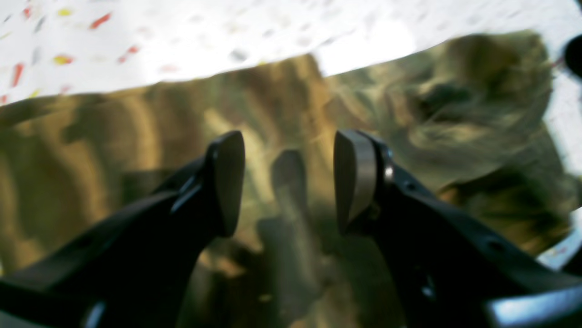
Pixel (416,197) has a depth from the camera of 0.073 m.
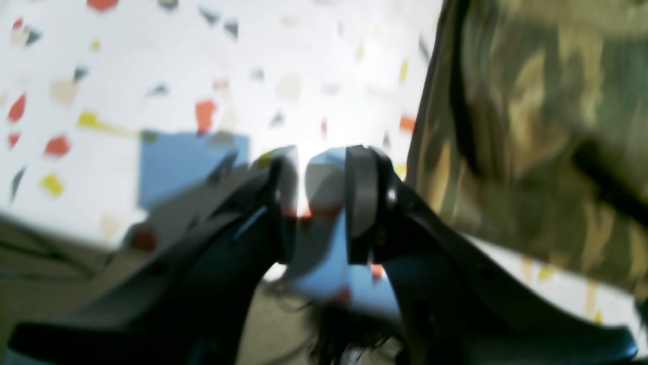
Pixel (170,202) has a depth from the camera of 0.131 m.
